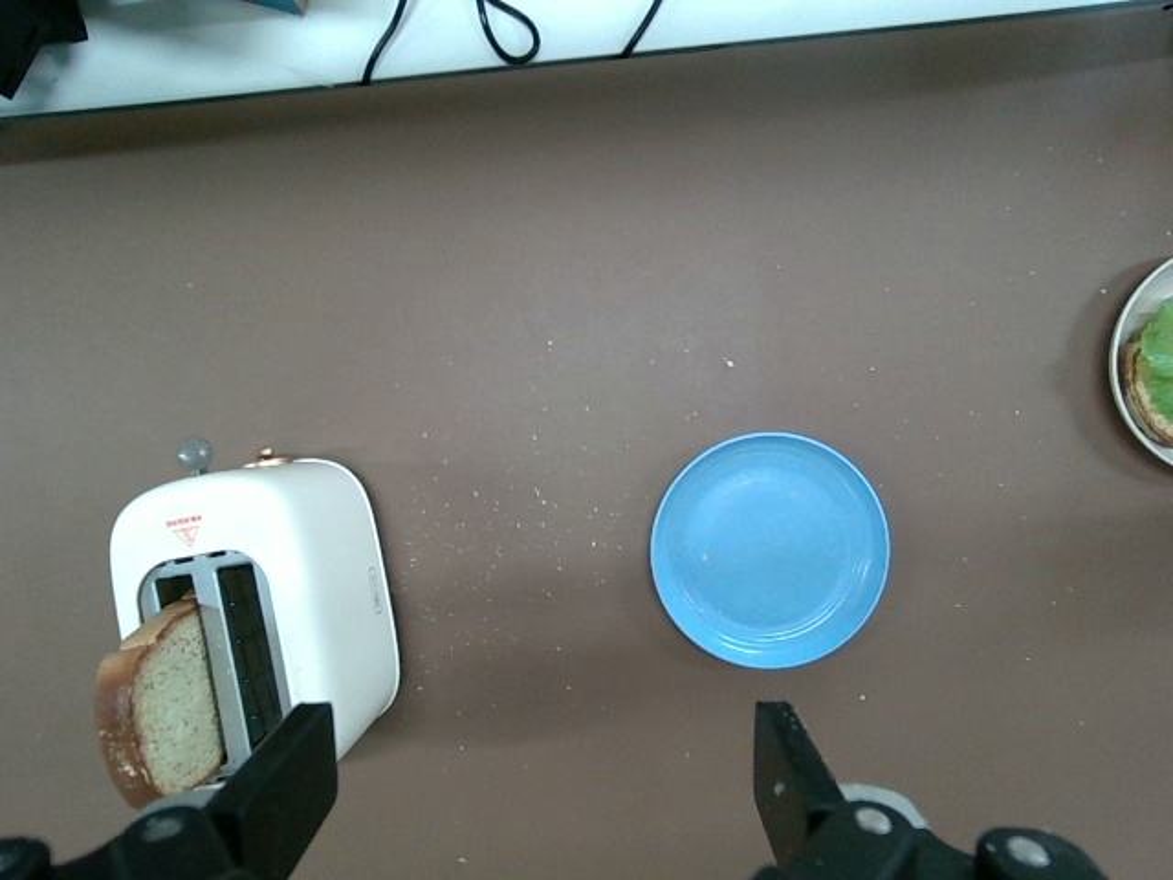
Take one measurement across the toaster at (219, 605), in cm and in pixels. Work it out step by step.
Physical size ≈ 19.0 cm
Edge pixels: (117, 622), (385, 579)
Apparent size = √((385 - 117)² + (622 - 579)²) = 271 px
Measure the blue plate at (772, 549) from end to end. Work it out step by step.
Physical size ≈ 19.7 cm
Edge pixels: (651, 550), (889, 550)
Apparent size = 889 - 651 = 238 px
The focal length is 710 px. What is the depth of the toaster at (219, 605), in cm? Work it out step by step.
Depth = focal length · physical size / apparent size = 710 · 19.0 / 271 = 49.8 cm
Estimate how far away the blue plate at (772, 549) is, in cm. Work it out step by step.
Depth = focal length · physical size / apparent size = 710 · 19.7 / 238 = 58.8 cm
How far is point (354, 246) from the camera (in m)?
0.614
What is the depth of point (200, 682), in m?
0.456
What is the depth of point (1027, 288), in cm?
60.4
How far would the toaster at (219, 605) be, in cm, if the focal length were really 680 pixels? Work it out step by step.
Depth = focal length · physical size / apparent size = 680 · 19.0 / 271 = 47.7 cm
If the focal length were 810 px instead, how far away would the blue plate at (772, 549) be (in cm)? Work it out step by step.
Depth = focal length · physical size / apparent size = 810 · 19.7 / 238 = 67.0 cm
